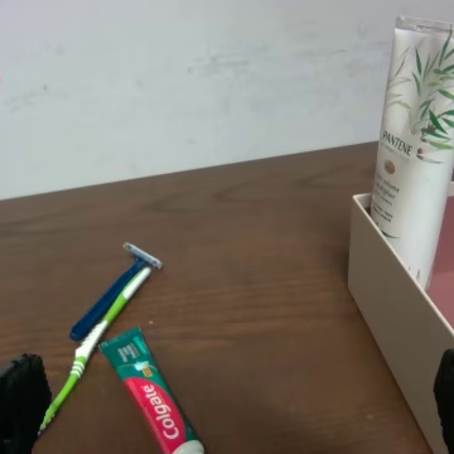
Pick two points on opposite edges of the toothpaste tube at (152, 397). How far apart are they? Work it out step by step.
Physical size ≈ 2.2 cm
Edges: (138, 406), (169, 389)
Apparent size = √((169 - 138)² + (406 - 389)²) = 35 px
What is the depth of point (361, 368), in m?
0.29
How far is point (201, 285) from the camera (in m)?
0.39
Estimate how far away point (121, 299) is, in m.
0.37
